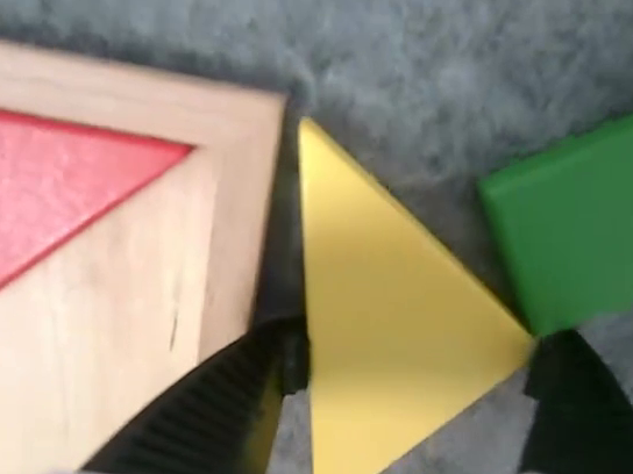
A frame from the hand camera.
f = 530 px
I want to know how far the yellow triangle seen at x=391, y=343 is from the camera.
4.4 inches, roughly.
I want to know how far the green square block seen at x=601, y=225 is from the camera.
3.9 inches, roughly.
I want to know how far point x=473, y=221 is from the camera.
4.2 inches, roughly.
